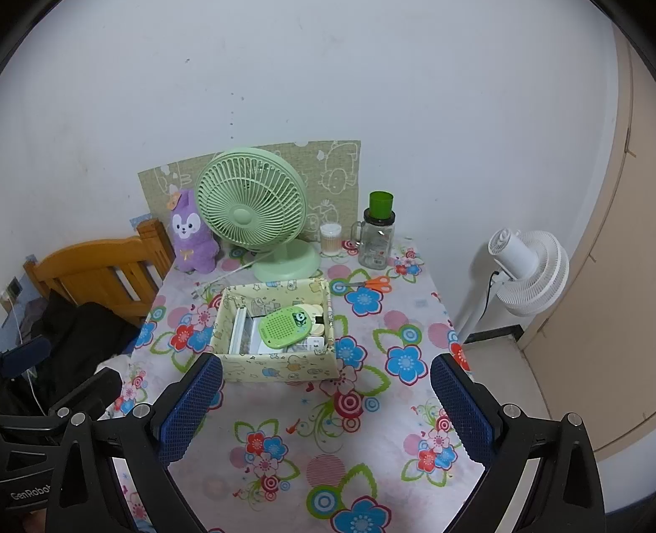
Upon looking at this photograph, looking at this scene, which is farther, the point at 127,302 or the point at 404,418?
the point at 127,302

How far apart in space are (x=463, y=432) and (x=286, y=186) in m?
0.408

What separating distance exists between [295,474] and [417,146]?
73.1 cm

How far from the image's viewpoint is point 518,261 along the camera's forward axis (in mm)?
601

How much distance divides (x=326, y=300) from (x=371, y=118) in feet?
1.414

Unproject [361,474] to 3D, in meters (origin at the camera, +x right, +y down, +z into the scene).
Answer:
(0.050, 0.304, 0.285)

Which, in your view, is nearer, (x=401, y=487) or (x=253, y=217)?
(x=401, y=487)

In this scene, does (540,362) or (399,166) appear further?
(540,362)

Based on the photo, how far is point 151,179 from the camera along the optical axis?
557mm

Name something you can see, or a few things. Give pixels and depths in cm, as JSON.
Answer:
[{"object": "cotton swab tub", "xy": [331, 238], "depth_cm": 64.1}, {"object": "pale yellow patterned box", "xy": [277, 369], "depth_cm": 37.1}, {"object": "white floor fan", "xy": [529, 269], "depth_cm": 59.9}]

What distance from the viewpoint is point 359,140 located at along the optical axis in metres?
0.566

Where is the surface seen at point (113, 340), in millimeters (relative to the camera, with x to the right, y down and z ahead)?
(-816, 265, 695)

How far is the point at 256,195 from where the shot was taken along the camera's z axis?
403mm

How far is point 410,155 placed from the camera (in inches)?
23.46

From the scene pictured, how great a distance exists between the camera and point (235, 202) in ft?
1.344

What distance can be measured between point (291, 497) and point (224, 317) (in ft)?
1.046

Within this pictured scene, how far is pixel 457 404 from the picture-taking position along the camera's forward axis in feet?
0.264

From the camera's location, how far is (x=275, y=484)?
273 mm
